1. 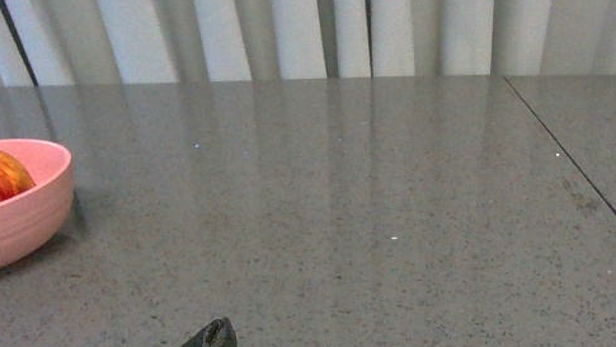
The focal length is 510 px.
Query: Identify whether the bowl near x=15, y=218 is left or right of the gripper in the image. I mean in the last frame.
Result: left
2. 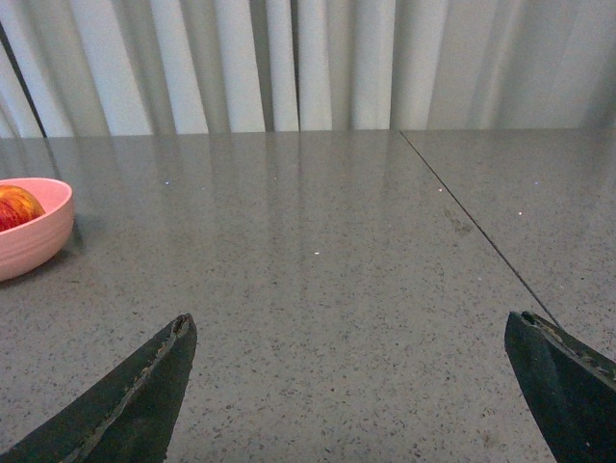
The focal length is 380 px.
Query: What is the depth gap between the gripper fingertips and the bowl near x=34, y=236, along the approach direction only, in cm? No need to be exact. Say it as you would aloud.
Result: eighteen centimetres
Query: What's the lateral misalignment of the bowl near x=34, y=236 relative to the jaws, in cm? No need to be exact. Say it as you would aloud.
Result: twenty-two centimetres left
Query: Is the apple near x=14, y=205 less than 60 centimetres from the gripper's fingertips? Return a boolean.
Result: true
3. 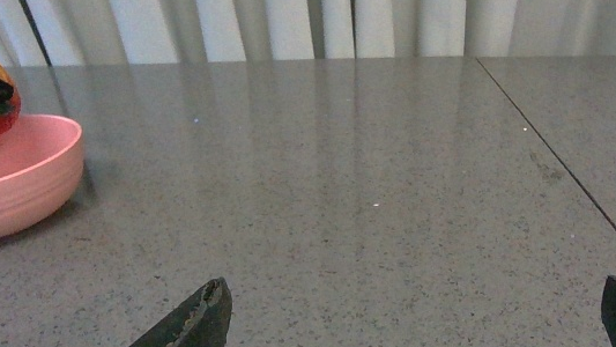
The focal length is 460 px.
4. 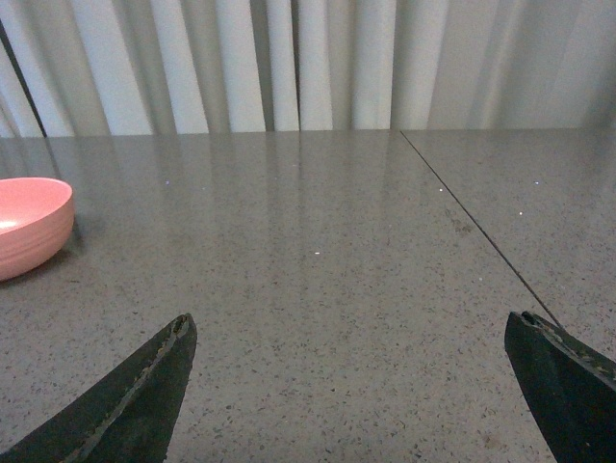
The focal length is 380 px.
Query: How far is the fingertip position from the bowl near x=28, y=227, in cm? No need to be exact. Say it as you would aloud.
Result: twenty-nine centimetres
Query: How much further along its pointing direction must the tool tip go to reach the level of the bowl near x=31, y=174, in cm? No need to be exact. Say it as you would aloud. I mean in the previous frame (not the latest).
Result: eighteen centimetres
